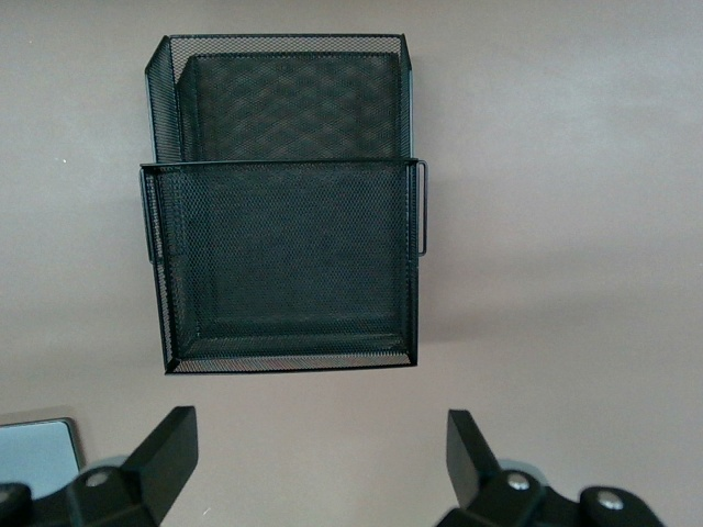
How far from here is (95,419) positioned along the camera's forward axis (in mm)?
574

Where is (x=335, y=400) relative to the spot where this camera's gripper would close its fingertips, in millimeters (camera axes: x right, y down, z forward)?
(-15, 125, 418)

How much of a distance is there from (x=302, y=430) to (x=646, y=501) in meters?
0.525

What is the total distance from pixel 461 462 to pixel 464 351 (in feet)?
1.532

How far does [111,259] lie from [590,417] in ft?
2.253

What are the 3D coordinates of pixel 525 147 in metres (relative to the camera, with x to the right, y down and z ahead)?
(0.215, -0.148, 0.531)

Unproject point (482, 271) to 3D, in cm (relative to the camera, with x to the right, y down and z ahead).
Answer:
(16.8, 0.9, 55.7)

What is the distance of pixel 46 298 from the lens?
0.542 meters

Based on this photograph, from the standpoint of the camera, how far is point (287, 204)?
0.528m

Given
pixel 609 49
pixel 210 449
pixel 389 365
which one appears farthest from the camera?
pixel 210 449

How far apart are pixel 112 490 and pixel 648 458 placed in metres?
0.747

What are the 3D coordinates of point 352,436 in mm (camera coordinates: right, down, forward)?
(-3, 240, 593)

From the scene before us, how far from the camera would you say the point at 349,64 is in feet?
1.652

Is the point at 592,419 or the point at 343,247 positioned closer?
the point at 343,247

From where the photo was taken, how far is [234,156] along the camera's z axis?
52.0cm

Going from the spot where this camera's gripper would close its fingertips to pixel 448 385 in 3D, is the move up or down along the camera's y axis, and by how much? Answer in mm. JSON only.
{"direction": "down", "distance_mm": 107}

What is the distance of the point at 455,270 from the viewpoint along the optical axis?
1.823 ft

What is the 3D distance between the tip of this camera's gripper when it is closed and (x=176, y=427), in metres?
0.056

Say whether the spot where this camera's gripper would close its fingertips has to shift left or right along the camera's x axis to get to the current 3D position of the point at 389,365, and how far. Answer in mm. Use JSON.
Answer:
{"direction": "right", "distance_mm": 45}

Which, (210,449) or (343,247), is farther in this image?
(210,449)

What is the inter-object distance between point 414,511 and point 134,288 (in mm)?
504

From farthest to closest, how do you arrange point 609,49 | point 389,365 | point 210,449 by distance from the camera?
point 210,449, point 609,49, point 389,365

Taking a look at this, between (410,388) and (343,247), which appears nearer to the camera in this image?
(343,247)

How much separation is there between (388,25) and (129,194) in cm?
37.5

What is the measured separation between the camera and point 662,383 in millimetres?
596

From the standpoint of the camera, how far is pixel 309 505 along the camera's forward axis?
611mm

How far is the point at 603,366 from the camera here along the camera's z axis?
1.929ft
